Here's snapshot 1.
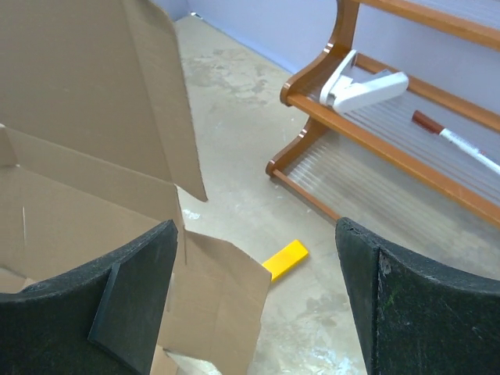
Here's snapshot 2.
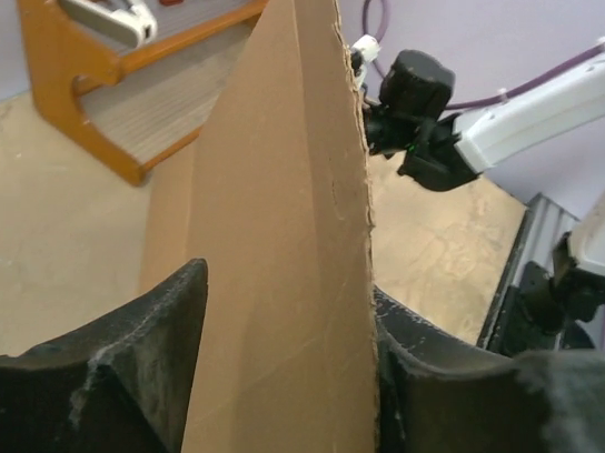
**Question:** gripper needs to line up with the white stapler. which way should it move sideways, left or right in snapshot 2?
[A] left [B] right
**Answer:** A

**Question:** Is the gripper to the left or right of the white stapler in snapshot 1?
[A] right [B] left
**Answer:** B

